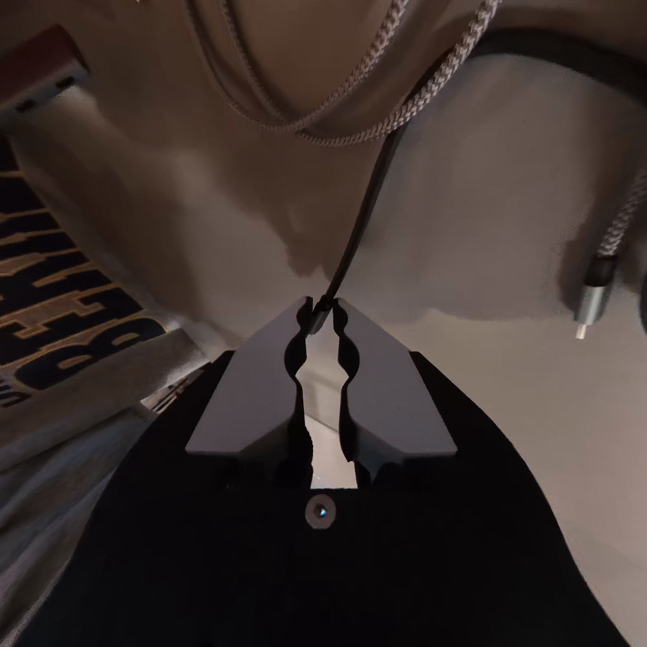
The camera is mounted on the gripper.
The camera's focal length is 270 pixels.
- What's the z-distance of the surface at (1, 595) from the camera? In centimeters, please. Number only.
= 19.8
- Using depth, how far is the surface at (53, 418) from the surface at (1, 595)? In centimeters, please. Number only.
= 13.0
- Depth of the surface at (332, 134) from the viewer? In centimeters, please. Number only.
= 10.4
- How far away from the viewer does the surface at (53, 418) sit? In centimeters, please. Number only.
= 26.8
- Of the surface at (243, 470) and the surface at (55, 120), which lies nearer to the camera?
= surface at (243, 470)
